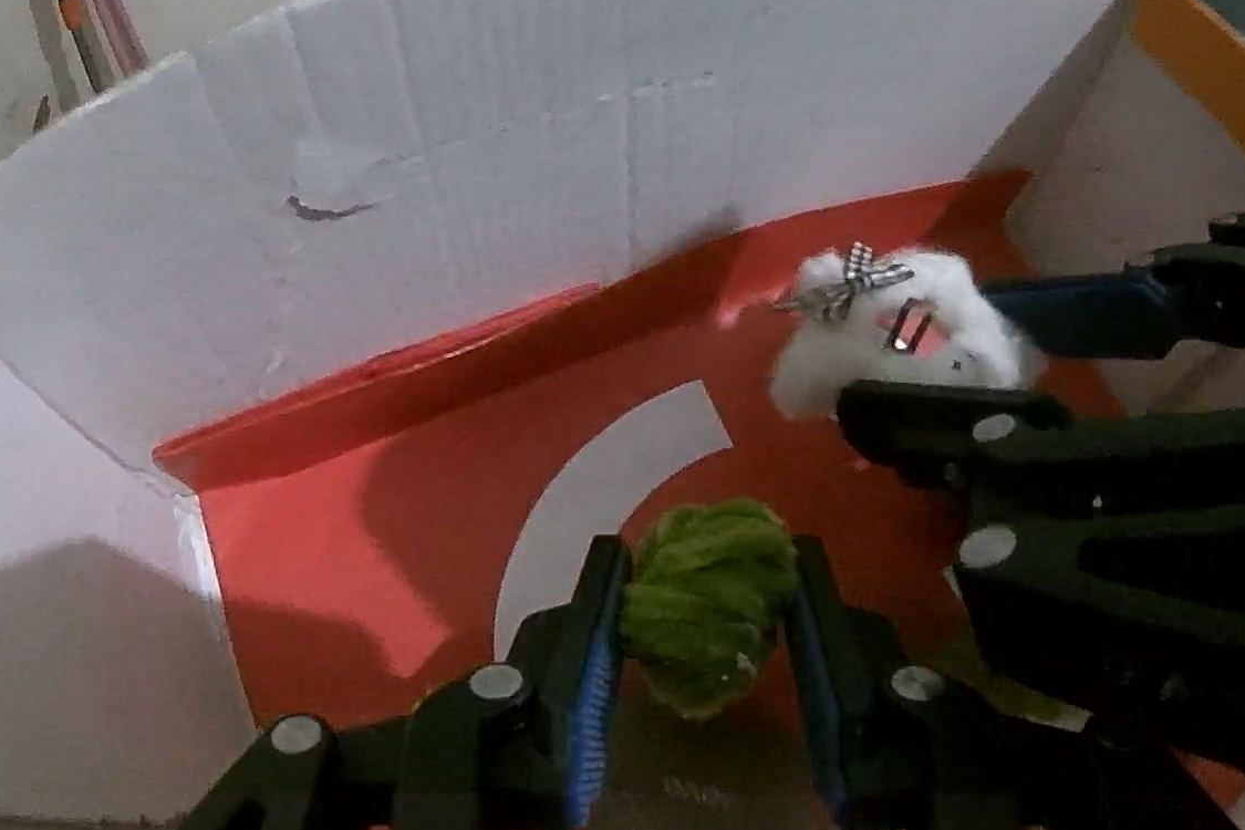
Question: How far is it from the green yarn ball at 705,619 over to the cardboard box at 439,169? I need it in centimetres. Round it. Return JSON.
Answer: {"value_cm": 9}

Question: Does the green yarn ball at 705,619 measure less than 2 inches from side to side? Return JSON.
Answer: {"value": true}

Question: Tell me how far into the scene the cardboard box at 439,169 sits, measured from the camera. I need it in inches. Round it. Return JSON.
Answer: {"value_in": 4}

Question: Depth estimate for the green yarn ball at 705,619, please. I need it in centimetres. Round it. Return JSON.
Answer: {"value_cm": 10}

